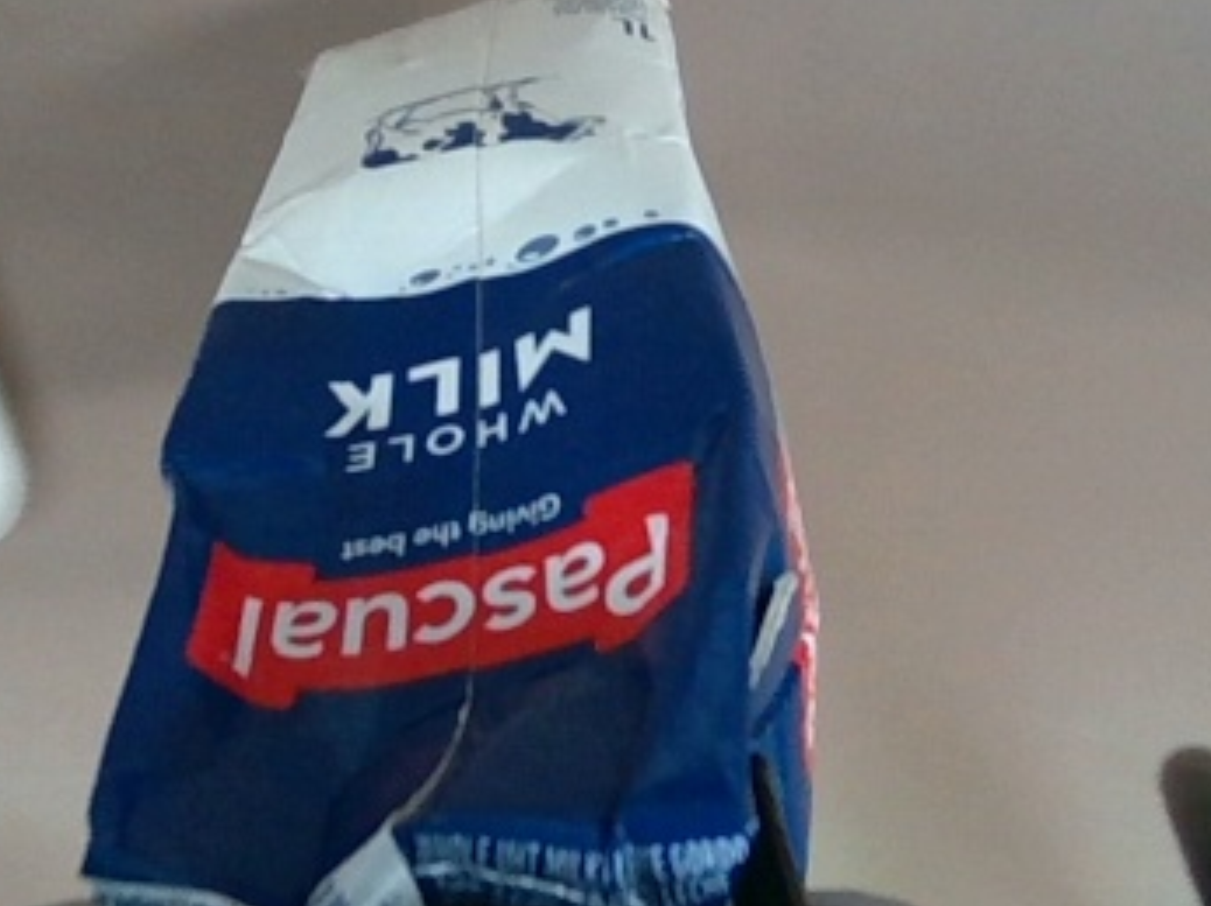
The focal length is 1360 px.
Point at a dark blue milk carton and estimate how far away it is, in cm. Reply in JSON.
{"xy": [481, 624], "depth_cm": 12.8}
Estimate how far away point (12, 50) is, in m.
0.388
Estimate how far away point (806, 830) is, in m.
0.149
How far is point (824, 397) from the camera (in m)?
0.439
